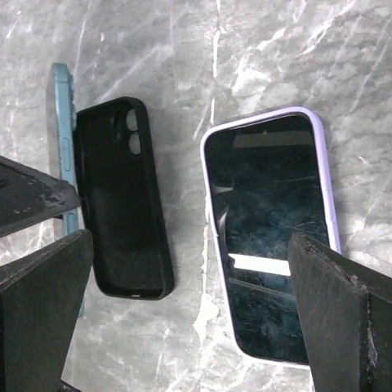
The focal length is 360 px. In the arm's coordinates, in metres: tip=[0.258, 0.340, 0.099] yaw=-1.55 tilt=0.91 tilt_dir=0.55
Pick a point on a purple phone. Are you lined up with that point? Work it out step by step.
Purple phone: at (272, 237)
Spot straight below the gripper: (262, 213)
Offset right in the image ≈ 0.007 m
Offset up in the image ≈ -0.014 m
Image right, in the arm's axes = (cos(yaw), sin(yaw)) = (cos(-1.55), sin(-1.55)) = (0.021, -1.000)
Image up, in the arm's axes = (-sin(yaw), cos(yaw)) = (1.000, 0.021)
Move = offset right × image right + offset up × image up = 0.007 × (0.021, -1.000) + (-0.014) × (1.000, 0.021) = (-0.014, -0.007) m
Goal = tip + move = (0.258, 0.340) + (-0.014, -0.007) = (0.244, 0.333) m
Length of the move = √((-0.014)² + (-0.007)²) = 0.016 m
Lined up (within 0.02 m)? 0.016 < 0.02, so yes
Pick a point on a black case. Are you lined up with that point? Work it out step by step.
Black case: at (125, 196)
Spot straight below the gripper: (262, 213)
Offset right in the image ≈ -0.112 m
Offset up in the image ≈ 0.002 m
Image right, in the arm's axes = (cos(yaw), sin(yaw)) = (cos(-1.55), sin(-1.55)) = (0.021, -1.000)
Image up, in the arm's axes = (-sin(yaw), cos(yaw)) = (1.000, 0.021)
Move = offset right × image right + offset up × image up = -0.112 × (0.021, -1.000) + 0.002 × (1.000, 0.021) = (0.000, 0.112) m
Goal = tip + move = (0.258, 0.340) + (0.000, 0.112) = (0.258, 0.452) m
Length of the move = √(0.000² + 0.112²) = 0.112 m
Lined up (within 0.02 m)? 0.112 ≥ 0.02, so no
